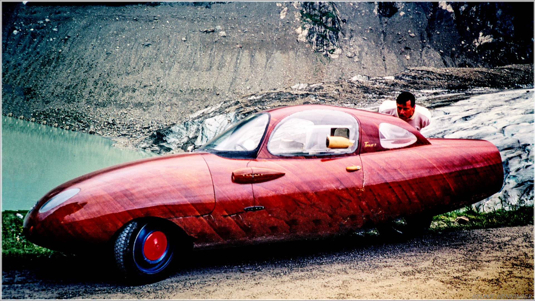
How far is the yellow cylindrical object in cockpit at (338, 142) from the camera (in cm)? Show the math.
Endpoints: (326, 140), (354, 142)
True size ≈ 24.0 cm
Size in the image = √((354 − 326)² + (142 − 140)²) = 28 px
Focal length ≈ 340 px
Depth = focal length × true size ÷ size in the image = 340 × 24.0 ÷ 28 = 291.4 cm
